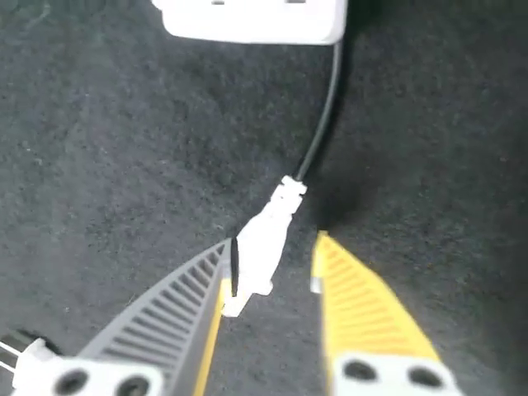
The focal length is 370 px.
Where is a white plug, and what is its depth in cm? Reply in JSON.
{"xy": [257, 248], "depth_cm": 13.2}
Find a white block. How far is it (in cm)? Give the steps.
Position in the image: (252, 21)
Opposite edges: (163, 22), (345, 22)
Size in the image = 345 - 163 = 182 px
True size ≈ 5.3 cm
Distance from the camera = focal length · true size / size in the image = 370 · 5.3 / 182 = 10.8 cm
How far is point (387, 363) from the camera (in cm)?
7.4
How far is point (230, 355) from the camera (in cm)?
16.8
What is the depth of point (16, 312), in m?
0.19
